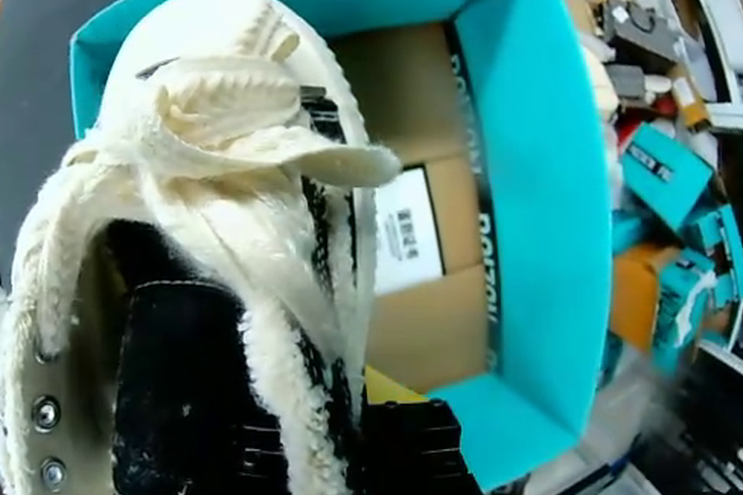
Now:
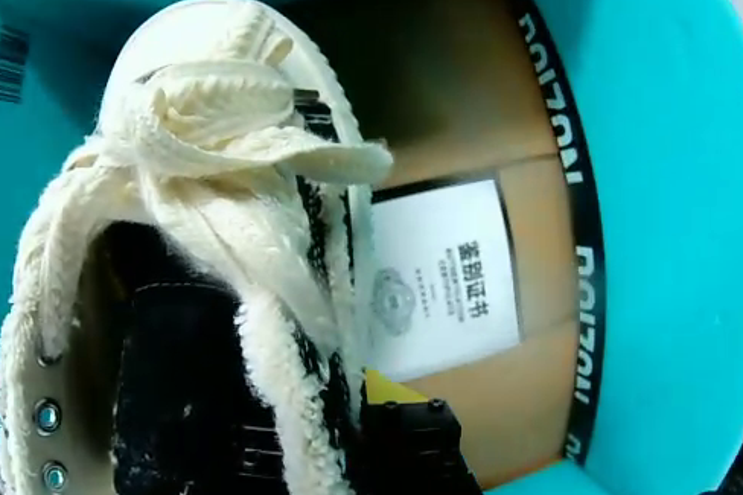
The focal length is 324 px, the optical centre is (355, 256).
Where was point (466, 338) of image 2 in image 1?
[404, 272]
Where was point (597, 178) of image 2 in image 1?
[490, 172]
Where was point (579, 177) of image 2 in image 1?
[479, 170]
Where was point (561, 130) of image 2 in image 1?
[470, 137]
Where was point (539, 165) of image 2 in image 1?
[456, 160]
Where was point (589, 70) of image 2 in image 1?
[492, 98]
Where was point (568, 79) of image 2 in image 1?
[477, 103]
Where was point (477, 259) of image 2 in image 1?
[409, 221]
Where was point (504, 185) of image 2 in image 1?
[429, 172]
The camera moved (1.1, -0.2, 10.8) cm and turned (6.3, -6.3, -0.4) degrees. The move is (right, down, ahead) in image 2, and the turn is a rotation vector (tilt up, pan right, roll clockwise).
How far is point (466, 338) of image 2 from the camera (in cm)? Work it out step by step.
Match in image 1: (404, 272)
Lens distortion: too large to triangulate
Depth ≈ 18.7 cm
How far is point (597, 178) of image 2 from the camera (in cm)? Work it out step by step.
Match in image 1: (490, 172)
Lens distortion: too large to triangulate
Depth ≈ 14.1 cm
